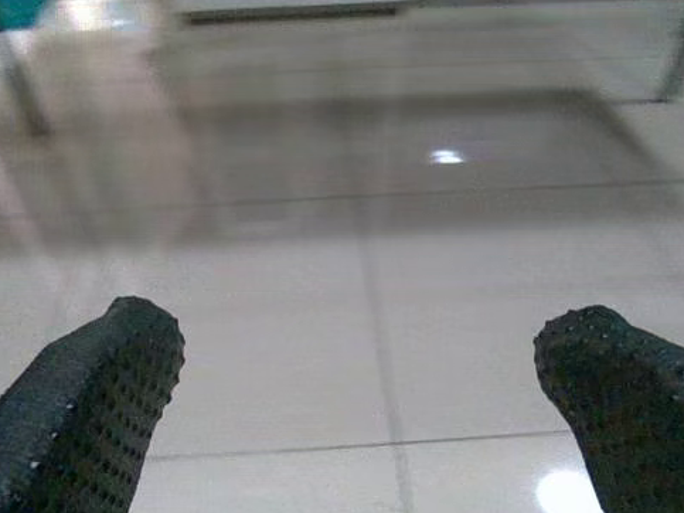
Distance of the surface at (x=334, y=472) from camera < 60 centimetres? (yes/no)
No.

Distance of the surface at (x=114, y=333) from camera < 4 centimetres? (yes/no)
No.

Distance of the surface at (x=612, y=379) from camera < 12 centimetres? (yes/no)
Yes.

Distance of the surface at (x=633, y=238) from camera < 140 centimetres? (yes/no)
Yes.

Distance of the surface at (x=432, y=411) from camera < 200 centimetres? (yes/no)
Yes.

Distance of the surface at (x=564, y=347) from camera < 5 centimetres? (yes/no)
No.

